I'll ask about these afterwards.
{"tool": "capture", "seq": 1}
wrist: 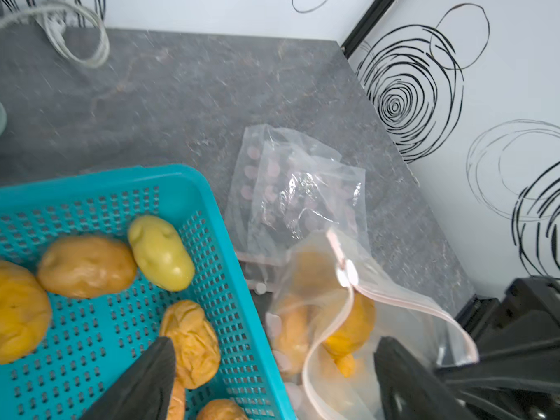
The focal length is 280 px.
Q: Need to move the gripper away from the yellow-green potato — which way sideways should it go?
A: right
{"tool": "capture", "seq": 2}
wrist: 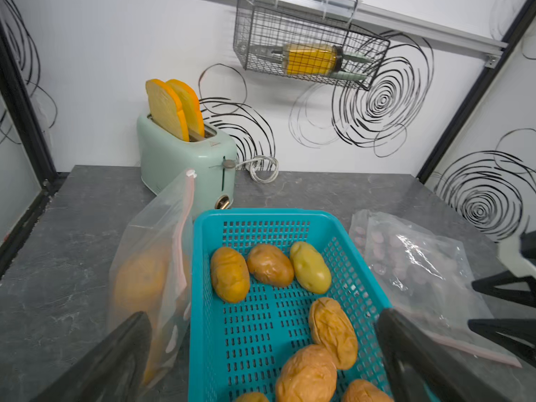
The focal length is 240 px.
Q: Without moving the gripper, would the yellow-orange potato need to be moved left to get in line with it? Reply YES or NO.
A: YES
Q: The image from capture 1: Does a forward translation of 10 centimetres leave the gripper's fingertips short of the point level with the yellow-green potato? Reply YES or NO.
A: YES
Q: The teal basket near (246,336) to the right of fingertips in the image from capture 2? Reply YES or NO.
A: NO
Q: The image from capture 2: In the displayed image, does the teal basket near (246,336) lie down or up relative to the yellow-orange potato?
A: down
